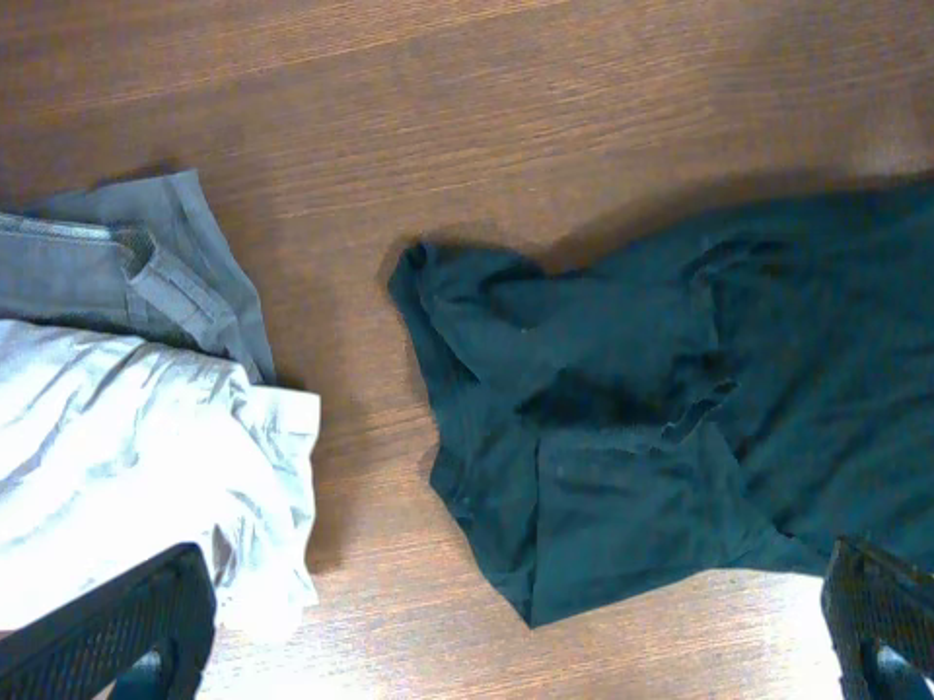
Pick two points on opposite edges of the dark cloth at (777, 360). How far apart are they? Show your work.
Actual size ≈ 23.9 cm
Endpoints: (758, 204), (803, 570)
Apparent size = sqrt((803 - 758)^2 + (570 - 204)^2) = 369 px
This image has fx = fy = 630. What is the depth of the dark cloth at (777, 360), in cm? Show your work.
Distance from the camera = focal length * actual size / apparent size = 630 * 23.9 / 369 = 40.8 cm
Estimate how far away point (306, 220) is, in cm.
42.3
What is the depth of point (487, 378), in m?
0.403
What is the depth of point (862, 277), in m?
0.406
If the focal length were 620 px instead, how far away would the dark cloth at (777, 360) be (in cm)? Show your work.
Distance from the camera = focal length * actual size / apparent size = 620 * 23.9 / 369 = 40.2 cm
